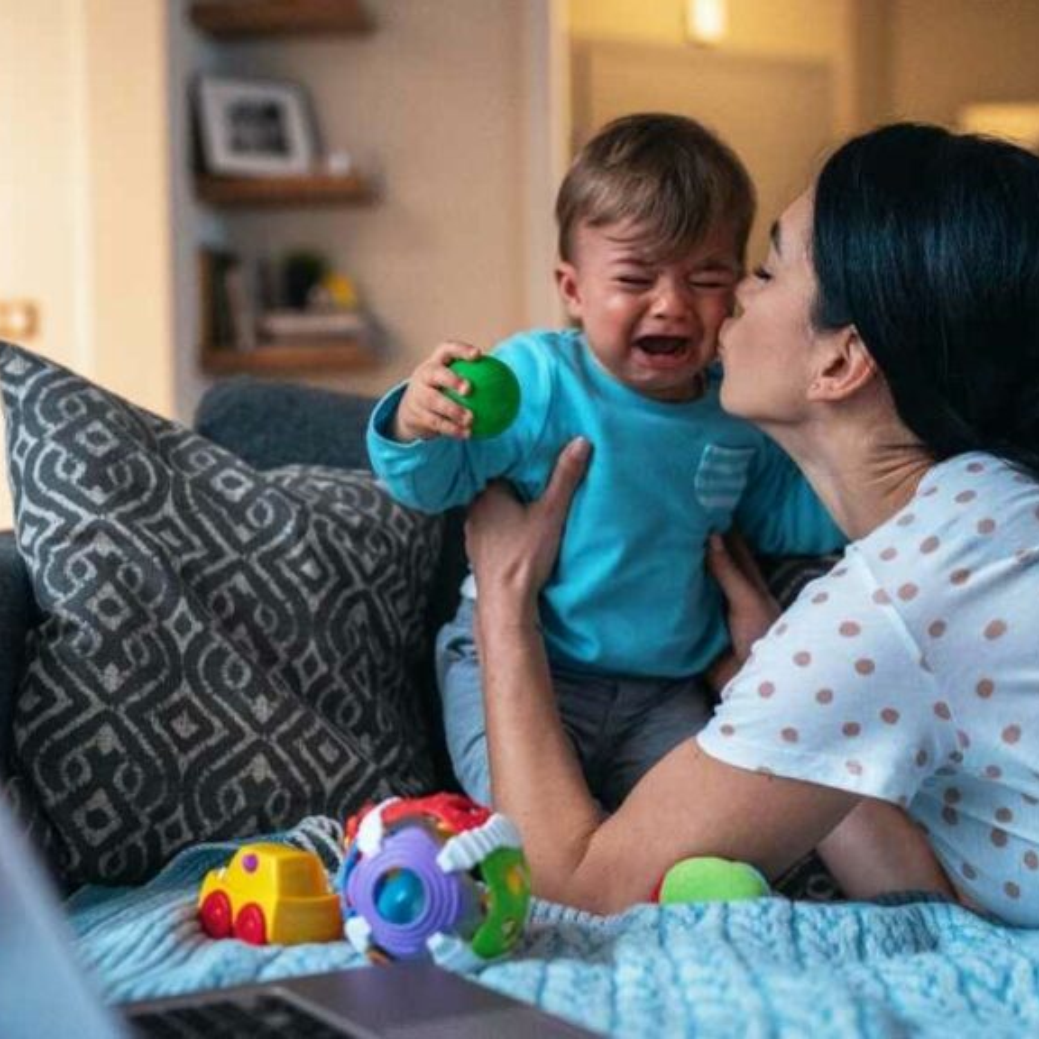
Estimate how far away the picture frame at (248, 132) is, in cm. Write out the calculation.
Edges: (196, 131), (317, 131)
True size ≈ 33.2 cm
Apparent size = 317 - 196 = 121 px
Focal length ≈ 1720 px
Depth = focal length × true size / apparent size = 1720 × 33.2 / 121 = 471.9 cm
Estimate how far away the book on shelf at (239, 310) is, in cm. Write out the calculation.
Edges: (236, 260), (241, 351)
True size ≈ 25.2 cm
Apparent size = √((241 - 236)² + (351 - 260)²) = 91 px
Depth = focal length × true size / apparent size = 1720 × 25.2 / 91 = 476.3 cm
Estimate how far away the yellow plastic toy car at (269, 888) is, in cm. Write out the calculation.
Edges: (195, 903), (340, 903)
True size ≈ 10.1 cm
Apparent size = 340 - 195 = 145 px
Depth = focal length × true size / apparent size = 1720 × 10.1 / 145 = 119.8 cm
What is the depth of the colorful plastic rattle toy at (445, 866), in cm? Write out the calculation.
Edges: (335, 878), (529, 878)
True size ≈ 12.6 cm
Apparent size = 529 - 335 = 194 px
Depth = focal length × true size / apparent size = 1720 × 12.6 / 194 = 111.7 cm
